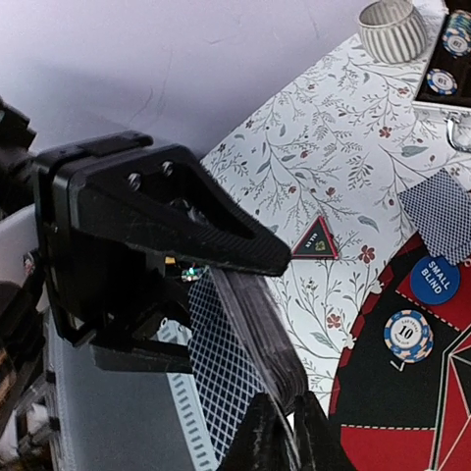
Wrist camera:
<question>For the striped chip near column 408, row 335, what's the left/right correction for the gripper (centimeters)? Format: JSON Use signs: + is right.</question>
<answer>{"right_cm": 11.0}</answer>
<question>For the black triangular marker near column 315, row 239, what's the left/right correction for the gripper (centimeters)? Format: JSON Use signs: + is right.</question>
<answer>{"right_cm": 4.1}</answer>
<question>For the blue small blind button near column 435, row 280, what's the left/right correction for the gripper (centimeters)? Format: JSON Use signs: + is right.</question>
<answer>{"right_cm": 14.4}</answer>
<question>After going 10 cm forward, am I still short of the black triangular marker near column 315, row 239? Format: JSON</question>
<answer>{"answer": true}</answer>
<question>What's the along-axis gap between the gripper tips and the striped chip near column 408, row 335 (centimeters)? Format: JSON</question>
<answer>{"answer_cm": 13.9}</answer>
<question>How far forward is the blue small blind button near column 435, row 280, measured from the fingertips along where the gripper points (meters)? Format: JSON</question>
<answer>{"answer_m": 0.177}</answer>
